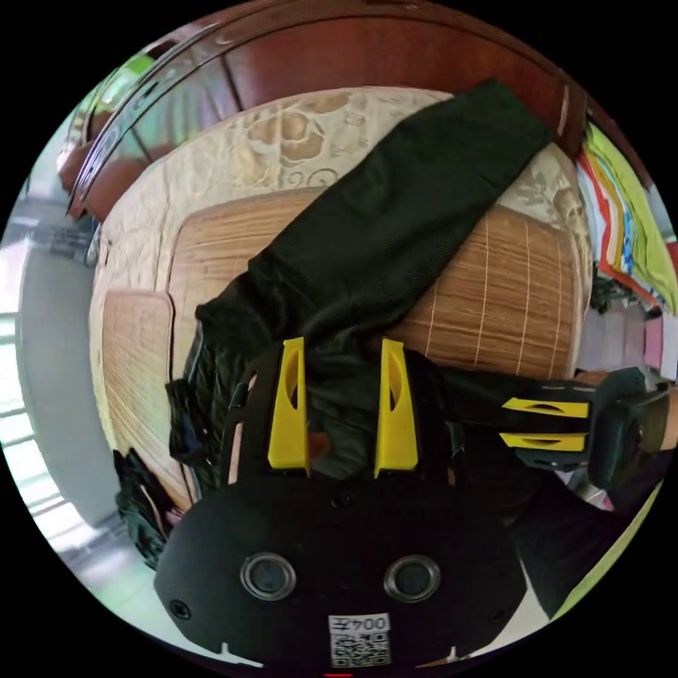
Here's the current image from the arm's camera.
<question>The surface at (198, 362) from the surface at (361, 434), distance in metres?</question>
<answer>0.224 m</answer>
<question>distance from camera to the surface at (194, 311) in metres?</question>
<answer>0.244 m</answer>
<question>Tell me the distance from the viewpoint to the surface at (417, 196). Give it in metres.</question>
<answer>0.153 m</answer>
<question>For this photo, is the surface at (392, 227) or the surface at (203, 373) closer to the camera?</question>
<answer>The surface at (392, 227)</answer>
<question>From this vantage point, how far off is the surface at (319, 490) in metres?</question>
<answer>0.047 m</answer>
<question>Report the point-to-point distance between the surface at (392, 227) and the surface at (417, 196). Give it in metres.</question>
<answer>0.044 m</answer>
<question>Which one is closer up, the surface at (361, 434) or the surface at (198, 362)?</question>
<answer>The surface at (361, 434)</answer>
